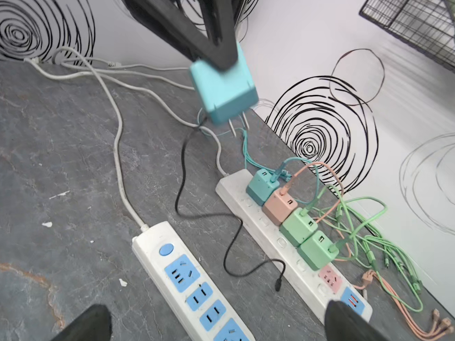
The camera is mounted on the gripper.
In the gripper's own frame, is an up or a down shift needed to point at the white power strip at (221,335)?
down
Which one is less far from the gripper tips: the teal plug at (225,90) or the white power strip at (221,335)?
the teal plug
